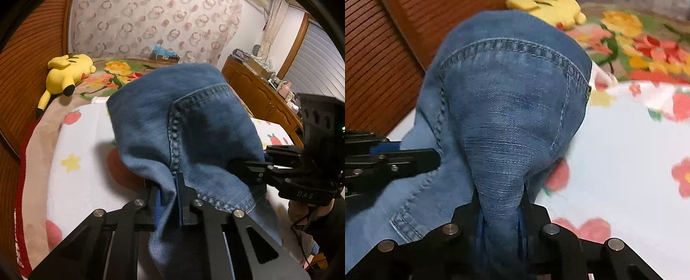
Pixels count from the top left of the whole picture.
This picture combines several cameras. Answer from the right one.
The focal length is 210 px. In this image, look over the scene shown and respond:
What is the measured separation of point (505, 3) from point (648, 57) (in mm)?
623

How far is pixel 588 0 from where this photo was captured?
1510 millimetres

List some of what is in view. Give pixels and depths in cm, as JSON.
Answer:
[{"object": "pants", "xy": [508, 107], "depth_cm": 11.3}, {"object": "slatted wooden wall", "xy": [364, 3], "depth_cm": 43.4}, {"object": "floral blanket", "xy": [655, 49], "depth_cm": 60.8}]

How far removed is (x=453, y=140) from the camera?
0.150 metres

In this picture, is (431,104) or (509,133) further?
(431,104)

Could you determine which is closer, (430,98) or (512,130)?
(512,130)

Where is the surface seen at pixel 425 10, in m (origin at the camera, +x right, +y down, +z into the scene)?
(-0.302, -0.441, 0.573)

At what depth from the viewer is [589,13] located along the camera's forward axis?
850mm

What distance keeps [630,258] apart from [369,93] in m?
0.773

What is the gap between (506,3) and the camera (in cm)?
79.2

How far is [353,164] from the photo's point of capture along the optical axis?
126 millimetres

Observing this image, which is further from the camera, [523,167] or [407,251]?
[523,167]

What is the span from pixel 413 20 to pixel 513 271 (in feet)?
2.423

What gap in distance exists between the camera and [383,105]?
63.5 centimetres

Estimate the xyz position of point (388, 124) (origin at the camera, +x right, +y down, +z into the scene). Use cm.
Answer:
(-46.6, -5.6, 67.6)

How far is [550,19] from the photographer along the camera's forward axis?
71.9 cm

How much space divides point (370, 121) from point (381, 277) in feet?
2.442

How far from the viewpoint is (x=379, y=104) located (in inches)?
24.43
